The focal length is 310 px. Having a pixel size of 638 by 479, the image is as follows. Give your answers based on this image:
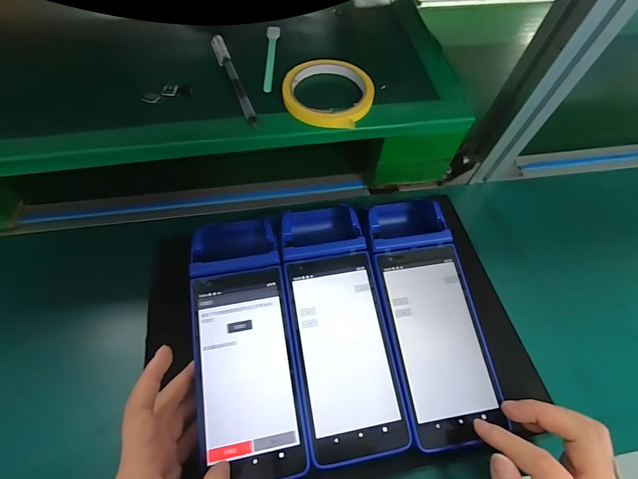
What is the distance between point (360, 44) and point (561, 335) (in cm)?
49.6

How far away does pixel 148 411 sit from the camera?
0.203 metres

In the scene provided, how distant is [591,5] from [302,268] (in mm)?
296

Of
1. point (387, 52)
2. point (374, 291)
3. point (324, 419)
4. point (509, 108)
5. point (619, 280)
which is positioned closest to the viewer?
point (324, 419)

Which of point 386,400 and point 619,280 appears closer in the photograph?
point 386,400

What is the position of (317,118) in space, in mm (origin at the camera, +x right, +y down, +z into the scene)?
(-1, -115, 295)

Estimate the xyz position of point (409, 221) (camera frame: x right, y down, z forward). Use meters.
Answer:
(0.103, -0.021, 0.351)

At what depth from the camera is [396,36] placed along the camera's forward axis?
367mm

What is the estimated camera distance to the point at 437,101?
32.5 cm

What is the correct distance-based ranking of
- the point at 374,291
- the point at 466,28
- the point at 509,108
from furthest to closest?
the point at 466,28 → the point at 509,108 → the point at 374,291

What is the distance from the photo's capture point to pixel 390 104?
338mm

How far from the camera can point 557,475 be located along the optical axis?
0.189 metres

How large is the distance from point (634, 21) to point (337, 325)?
223.1 cm

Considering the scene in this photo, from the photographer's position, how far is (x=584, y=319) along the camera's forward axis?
0.448m

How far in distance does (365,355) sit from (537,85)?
288 mm

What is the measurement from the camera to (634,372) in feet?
1.323

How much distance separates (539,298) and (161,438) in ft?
1.727

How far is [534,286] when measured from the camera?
48.6 cm

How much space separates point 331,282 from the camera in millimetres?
281

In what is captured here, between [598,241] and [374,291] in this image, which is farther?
[598,241]

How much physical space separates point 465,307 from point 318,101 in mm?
258

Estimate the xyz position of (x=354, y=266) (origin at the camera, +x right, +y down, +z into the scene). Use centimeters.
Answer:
(3.2, 2.5, 28.7)

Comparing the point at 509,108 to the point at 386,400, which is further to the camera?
the point at 509,108
